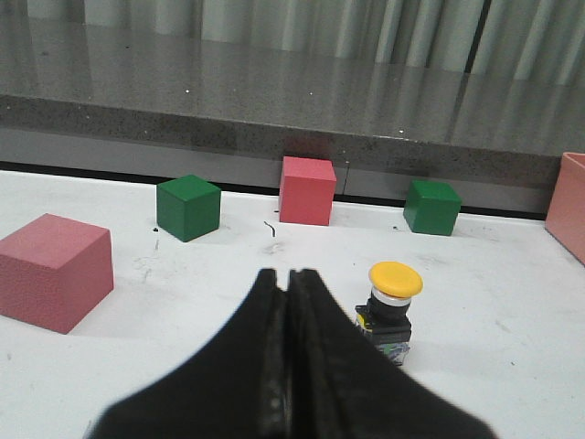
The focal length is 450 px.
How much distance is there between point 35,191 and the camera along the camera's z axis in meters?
0.52

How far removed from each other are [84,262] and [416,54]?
1.01 m

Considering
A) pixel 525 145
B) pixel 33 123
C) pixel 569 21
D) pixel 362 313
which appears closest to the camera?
pixel 362 313

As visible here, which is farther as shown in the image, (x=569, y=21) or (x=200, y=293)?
(x=569, y=21)

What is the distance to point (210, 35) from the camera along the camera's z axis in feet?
3.60

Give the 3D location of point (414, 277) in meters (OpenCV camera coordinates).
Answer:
(0.087, 0.056, 0.321)

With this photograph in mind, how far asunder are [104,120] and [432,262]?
41.6 cm

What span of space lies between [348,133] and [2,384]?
42.0cm

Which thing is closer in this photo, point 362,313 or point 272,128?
point 362,313

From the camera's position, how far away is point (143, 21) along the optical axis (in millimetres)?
1099

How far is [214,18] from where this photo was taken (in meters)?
1.08

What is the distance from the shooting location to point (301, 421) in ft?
0.26

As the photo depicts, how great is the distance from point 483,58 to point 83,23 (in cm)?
99.4

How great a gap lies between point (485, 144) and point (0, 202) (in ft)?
1.89

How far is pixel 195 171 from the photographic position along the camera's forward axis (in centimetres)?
58.0

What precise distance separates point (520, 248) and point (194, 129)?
420 mm

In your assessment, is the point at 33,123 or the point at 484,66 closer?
the point at 33,123

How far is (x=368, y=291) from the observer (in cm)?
43.0

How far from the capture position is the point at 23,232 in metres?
0.34

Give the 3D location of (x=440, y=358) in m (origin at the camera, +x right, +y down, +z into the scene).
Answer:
(0.118, 0.127, 0.362)

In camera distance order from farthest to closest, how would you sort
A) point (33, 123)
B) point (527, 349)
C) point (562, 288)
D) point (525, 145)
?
point (525, 145) → point (33, 123) → point (562, 288) → point (527, 349)

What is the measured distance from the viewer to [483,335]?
392 mm

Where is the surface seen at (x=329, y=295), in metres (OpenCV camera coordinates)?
(0.008, 0.022, 0.101)
